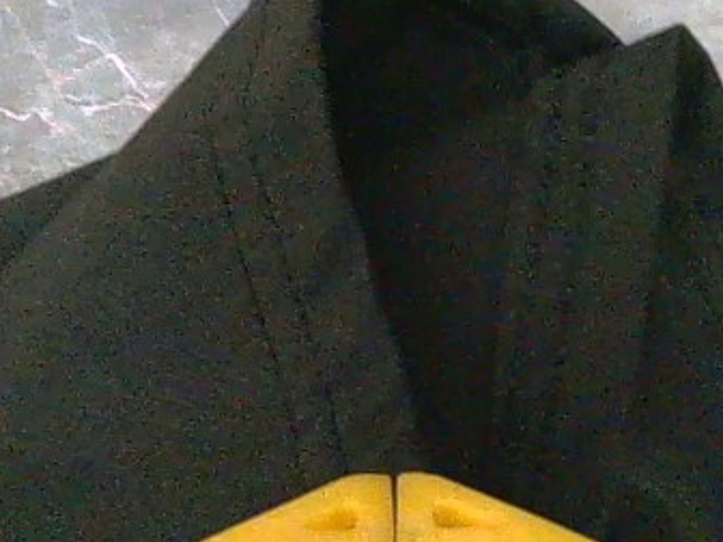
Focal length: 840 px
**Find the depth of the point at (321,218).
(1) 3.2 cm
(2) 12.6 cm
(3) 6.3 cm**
2

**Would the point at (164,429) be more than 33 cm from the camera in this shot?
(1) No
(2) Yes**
1

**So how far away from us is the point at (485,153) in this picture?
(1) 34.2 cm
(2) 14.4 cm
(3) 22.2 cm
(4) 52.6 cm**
2

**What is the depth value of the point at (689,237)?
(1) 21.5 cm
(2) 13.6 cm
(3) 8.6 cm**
2

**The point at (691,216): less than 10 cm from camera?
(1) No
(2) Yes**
1

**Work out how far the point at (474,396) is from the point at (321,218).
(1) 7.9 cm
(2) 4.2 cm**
2

